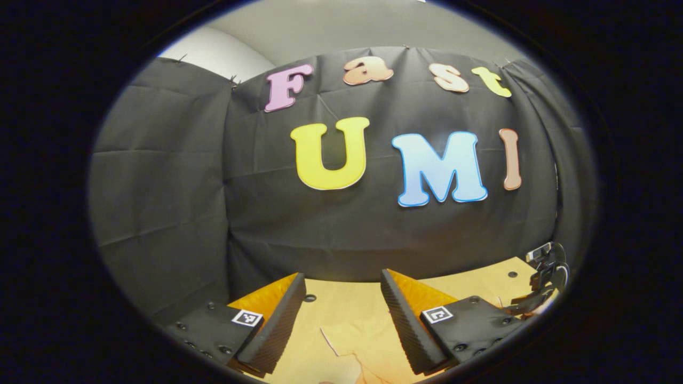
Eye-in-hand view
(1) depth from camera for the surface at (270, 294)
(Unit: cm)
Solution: ~9.6 centimeters.
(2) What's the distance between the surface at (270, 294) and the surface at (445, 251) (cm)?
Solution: ~73.9 centimeters.
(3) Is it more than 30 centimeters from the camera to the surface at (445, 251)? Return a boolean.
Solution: True
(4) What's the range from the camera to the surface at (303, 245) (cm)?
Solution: ~73.4 centimeters.
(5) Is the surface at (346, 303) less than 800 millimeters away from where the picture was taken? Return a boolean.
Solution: True
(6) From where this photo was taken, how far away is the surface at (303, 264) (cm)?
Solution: ~73.5 centimeters.
